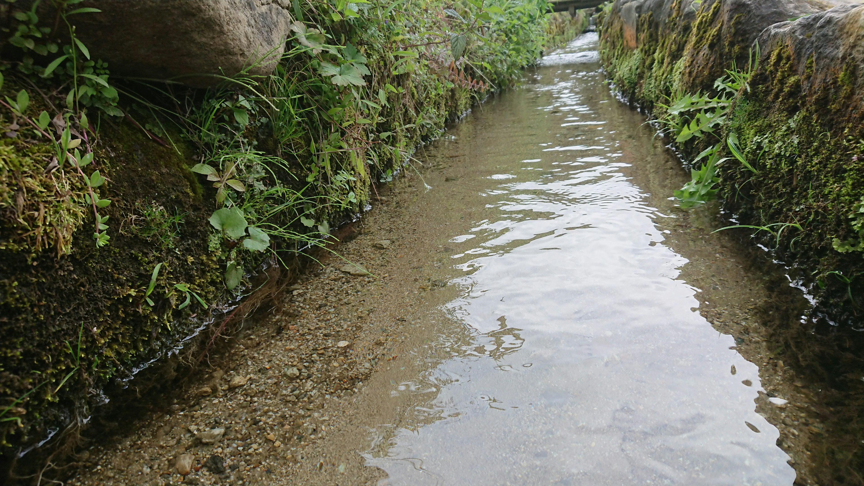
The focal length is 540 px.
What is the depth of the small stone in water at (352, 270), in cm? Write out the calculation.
Edge pixels: (340, 270), (369, 272)
Actual span ~ 4.4 cm
Span in the image = sqrt((369 - 340)**2 + (272 - 270)**2) = 29 px
Depth = focal length * actual span / span in the image = 540 * 4.4 / 29 = 81.9 cm
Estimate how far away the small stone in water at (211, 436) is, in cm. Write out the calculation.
Edge pixels: (195, 437), (224, 431)
Actual span ~ 2.9 cm
Span in the image = sqrt((224 - 195)**2 + (437 - 431)**2) = 30 px
Depth = focal length * actual span / span in the image = 540 * 2.9 / 30 = 52.2 cm
